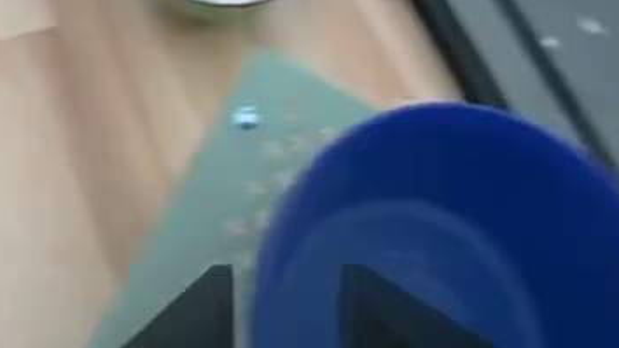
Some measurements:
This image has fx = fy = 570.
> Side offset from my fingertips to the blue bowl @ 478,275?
Right by 7.2 cm
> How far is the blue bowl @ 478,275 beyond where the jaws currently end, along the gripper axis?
7.6 cm
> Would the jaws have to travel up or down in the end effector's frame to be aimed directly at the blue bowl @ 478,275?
Down
